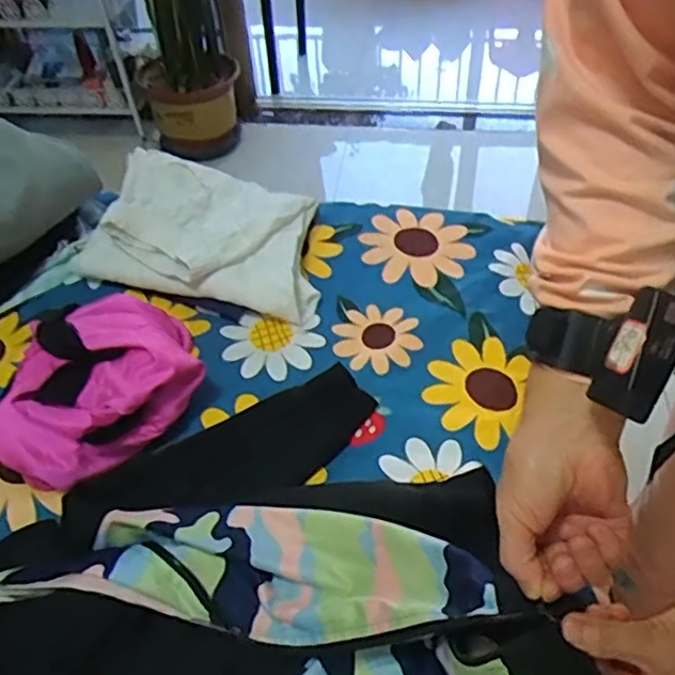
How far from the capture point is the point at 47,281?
894 millimetres

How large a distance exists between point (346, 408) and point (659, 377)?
1.315 ft

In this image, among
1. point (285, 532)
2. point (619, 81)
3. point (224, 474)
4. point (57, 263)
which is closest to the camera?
point (619, 81)

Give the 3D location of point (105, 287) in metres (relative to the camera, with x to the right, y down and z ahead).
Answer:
(-0.312, -0.067, 0.860)

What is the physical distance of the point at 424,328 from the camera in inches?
30.65

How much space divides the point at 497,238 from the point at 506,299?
0.123m

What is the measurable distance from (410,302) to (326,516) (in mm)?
343

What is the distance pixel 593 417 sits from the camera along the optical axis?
0.367 metres

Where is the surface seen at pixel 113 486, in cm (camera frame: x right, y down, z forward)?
(-22.0, 14.6, 63.3)

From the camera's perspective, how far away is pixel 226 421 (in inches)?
27.50

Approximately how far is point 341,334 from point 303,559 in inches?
12.35

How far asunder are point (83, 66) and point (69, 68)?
0.171 feet

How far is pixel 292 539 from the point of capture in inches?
21.79

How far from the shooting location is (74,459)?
64.6 centimetres

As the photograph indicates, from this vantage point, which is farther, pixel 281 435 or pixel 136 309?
pixel 136 309

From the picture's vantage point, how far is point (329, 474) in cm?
65.2

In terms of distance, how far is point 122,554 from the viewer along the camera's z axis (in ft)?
1.795

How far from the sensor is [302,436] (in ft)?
2.198

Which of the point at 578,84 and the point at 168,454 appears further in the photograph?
the point at 168,454

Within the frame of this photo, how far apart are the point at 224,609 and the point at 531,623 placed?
0.265 meters

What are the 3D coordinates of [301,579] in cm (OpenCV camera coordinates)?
(-3.0, 20.3, 53.8)

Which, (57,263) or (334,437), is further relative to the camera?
(57,263)

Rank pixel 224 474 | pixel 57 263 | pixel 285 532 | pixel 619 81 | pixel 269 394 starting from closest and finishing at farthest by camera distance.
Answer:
pixel 619 81, pixel 285 532, pixel 224 474, pixel 269 394, pixel 57 263
